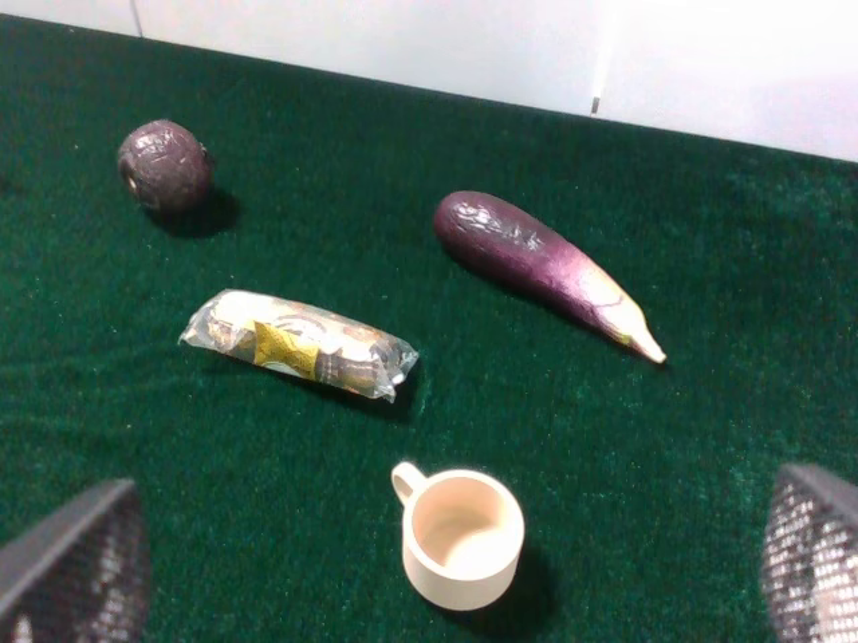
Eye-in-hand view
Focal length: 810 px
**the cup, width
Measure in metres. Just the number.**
0.054

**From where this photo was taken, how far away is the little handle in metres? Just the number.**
0.394

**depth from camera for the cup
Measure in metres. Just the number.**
0.406

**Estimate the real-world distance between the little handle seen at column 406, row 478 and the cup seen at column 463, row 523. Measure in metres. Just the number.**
0.038

